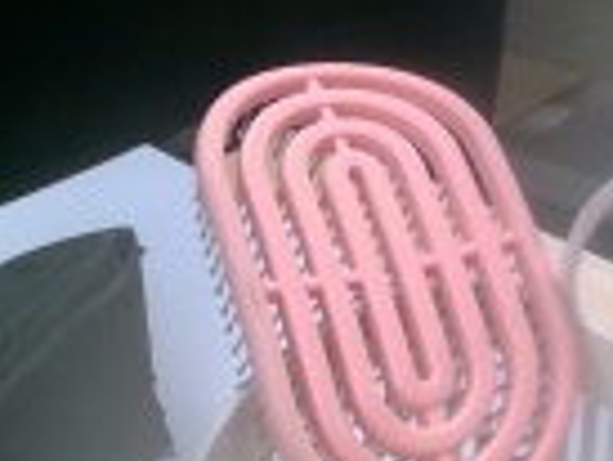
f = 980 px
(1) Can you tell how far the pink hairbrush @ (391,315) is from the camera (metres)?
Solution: 0.211 m
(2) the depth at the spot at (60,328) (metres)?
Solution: 0.072 m
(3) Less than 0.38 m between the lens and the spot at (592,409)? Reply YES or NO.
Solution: YES
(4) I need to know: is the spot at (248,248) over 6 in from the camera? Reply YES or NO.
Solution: YES
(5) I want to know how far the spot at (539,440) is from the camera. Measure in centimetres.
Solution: 21.2 cm
